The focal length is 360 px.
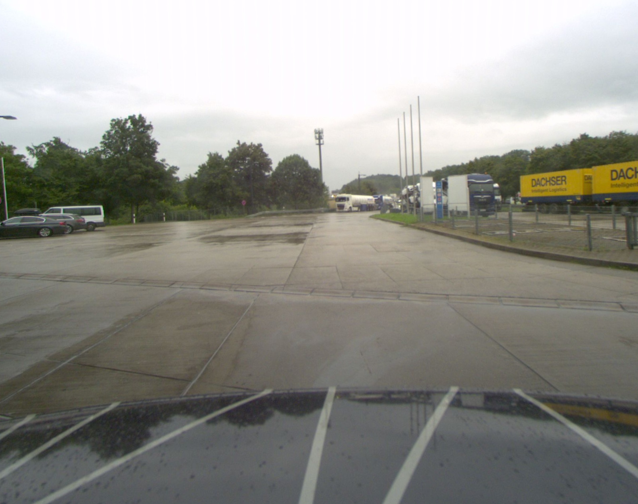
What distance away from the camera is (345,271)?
874 cm

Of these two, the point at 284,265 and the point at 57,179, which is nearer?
the point at 284,265

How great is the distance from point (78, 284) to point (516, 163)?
2721 inches

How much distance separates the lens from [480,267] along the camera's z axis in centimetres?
869

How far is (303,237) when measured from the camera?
1773 centimetres

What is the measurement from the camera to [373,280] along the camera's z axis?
7827mm

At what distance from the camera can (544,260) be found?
893 centimetres

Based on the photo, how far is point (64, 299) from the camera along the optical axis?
7336 millimetres

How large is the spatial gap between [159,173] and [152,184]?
524 cm

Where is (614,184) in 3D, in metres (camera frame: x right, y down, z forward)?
(22.50, -5.10, 26.23)

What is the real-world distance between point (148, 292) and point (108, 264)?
4.83m

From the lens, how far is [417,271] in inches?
336

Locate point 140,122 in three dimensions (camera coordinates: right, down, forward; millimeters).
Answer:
(-21916, -15872, 43566)

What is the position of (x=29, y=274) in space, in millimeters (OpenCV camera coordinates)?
(-7637, 555, 9988)

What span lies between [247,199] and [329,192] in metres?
18.6

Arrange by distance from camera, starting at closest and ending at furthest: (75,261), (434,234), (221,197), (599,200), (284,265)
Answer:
(284,265) < (75,261) < (434,234) < (599,200) < (221,197)

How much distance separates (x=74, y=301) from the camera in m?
7.18

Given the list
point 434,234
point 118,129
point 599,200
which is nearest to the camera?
point 434,234

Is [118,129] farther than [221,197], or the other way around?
[221,197]

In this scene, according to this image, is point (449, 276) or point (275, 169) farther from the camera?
point (275, 169)

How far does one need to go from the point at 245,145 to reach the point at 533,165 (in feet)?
156

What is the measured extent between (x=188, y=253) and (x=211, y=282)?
212 inches

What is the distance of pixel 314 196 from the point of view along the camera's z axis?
65.0 metres
